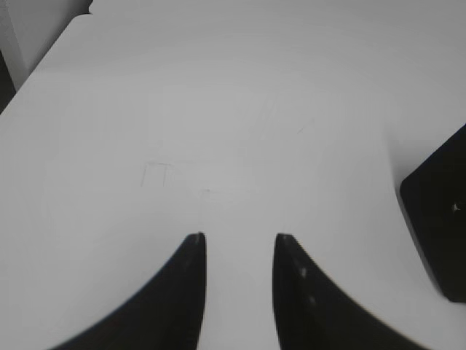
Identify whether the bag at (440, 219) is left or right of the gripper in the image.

Right

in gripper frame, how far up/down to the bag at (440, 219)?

Down: 89 millimetres

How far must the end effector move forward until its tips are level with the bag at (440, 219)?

191 millimetres

